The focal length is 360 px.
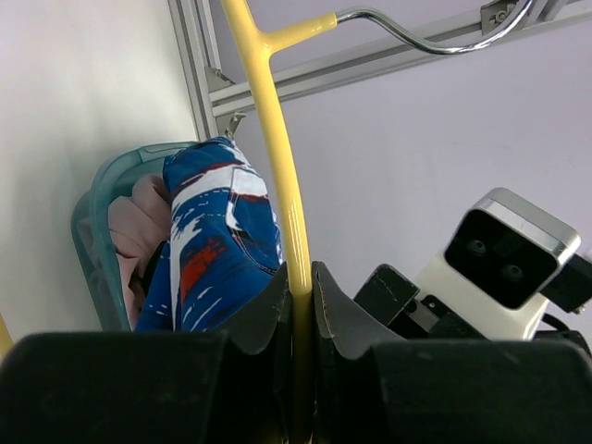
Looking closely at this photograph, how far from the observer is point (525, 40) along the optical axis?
522 millimetres

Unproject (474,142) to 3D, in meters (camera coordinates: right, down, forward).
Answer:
(0.279, -0.128, 0.578)

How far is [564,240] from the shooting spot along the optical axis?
0.490 feet

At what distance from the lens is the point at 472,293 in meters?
0.177

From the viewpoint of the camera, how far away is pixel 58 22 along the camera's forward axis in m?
0.399

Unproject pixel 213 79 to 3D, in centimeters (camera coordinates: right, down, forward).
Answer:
(-13.9, -22.8, 57.3)

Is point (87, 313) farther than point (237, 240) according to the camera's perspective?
Yes

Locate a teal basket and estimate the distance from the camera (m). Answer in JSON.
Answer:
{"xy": [91, 227], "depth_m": 0.338}

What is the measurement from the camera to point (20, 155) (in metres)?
0.350

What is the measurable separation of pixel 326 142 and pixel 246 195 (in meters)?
0.325

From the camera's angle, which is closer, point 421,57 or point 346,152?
point 421,57

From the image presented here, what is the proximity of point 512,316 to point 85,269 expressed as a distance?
404 mm

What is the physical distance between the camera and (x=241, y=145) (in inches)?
27.85

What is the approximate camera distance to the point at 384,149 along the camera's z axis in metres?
0.628

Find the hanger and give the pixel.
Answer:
(276, 148)

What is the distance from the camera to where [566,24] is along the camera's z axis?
0.401m

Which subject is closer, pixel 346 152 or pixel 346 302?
pixel 346 302

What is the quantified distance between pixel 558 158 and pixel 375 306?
534 millimetres

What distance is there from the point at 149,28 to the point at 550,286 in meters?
0.585
